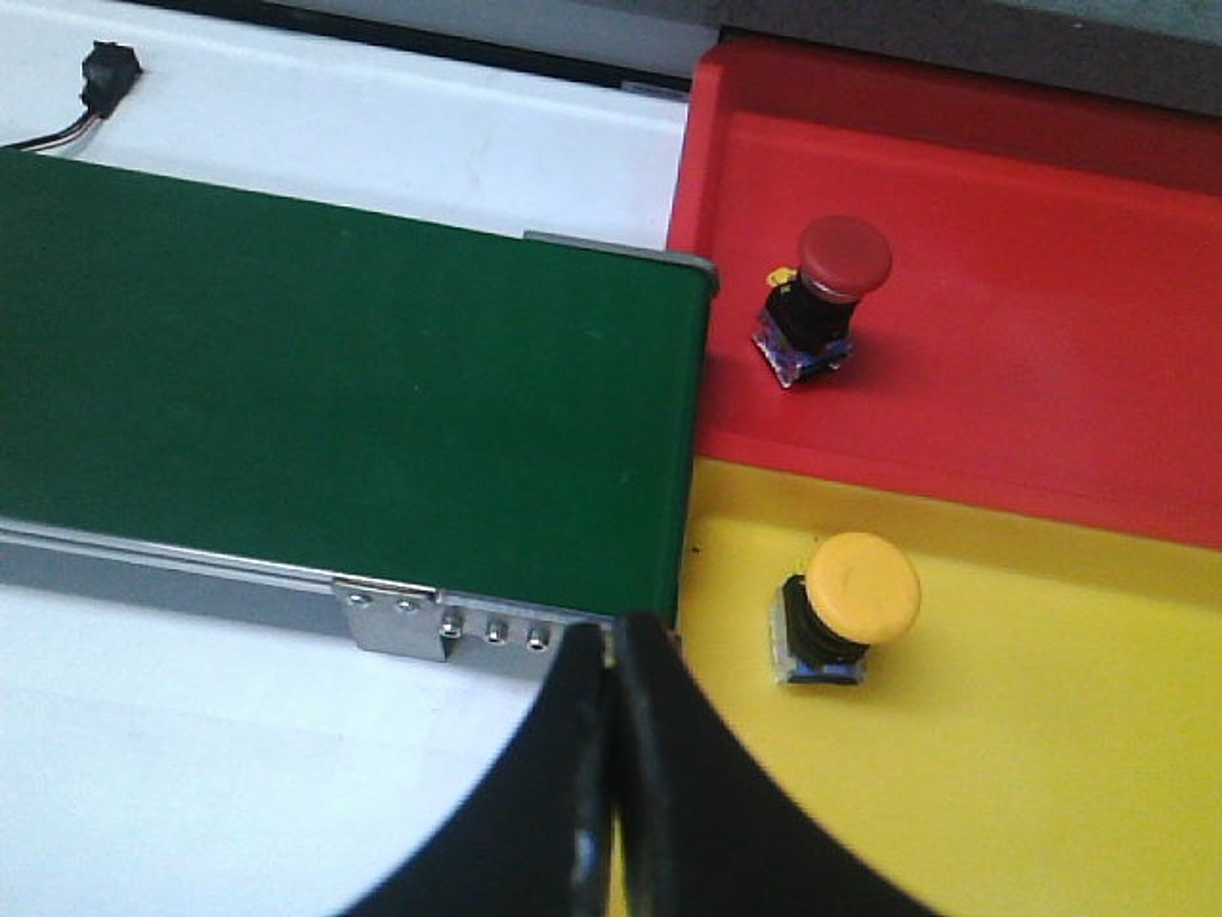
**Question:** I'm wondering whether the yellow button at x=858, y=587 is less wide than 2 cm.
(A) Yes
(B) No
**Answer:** (B) No

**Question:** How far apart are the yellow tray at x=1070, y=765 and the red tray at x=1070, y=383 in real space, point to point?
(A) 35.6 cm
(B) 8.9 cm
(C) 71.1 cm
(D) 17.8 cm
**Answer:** (D) 17.8 cm

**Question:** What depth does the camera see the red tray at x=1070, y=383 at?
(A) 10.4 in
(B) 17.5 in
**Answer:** (B) 17.5 in

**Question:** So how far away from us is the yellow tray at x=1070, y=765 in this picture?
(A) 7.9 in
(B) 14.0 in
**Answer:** (B) 14.0 in

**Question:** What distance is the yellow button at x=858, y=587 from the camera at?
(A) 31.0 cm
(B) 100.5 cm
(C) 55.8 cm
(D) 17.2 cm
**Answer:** (A) 31.0 cm

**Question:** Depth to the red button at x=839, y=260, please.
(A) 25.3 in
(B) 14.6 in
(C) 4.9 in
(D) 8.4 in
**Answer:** (B) 14.6 in

